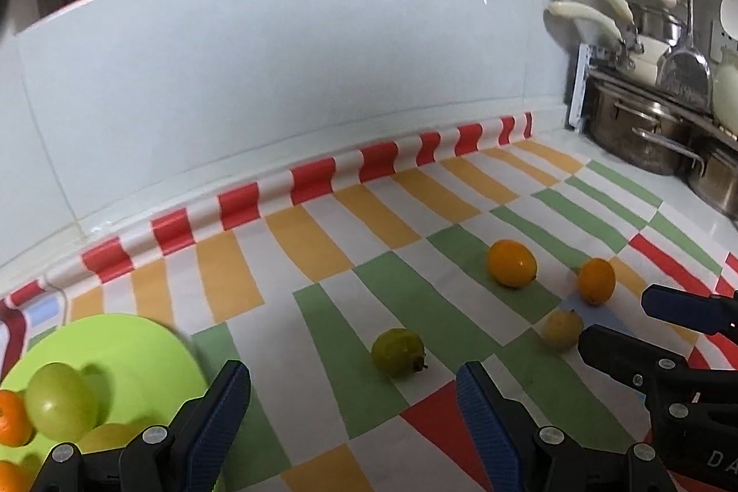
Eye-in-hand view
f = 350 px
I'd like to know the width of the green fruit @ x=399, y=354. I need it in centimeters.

About 2.9 centimeters.

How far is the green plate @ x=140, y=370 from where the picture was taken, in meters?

About 0.185 meters.

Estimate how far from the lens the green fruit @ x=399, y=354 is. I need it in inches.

About 7.1 inches.

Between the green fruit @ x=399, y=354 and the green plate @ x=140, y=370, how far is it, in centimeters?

About 15.9 centimeters.

